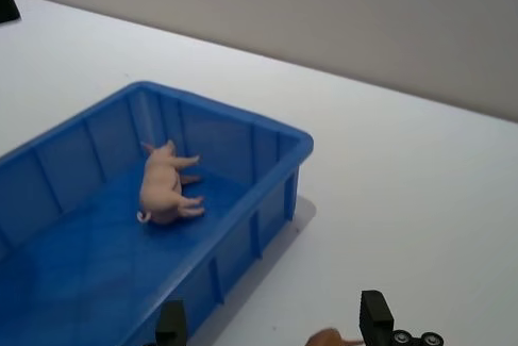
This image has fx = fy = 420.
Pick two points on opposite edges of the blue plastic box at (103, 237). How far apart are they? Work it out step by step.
Physical span ≈ 18.0 cm
Edges: (5, 155), (204, 322)
Span in the image = √((204 - 5)² + (322 - 155)²) = 260 px
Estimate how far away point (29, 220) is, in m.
0.316
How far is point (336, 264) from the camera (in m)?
0.312
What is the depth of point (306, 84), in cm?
51.9
